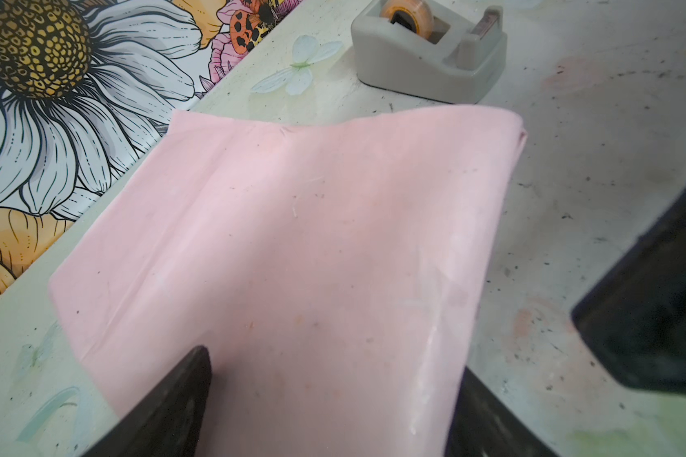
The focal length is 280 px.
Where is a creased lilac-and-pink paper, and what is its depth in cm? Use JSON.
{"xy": [296, 248], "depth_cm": 10.4}
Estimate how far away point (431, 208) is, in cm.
8.2
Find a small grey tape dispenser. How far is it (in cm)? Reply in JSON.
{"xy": [427, 54], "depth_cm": 20.6}
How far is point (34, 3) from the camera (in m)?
0.273
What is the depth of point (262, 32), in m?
0.444
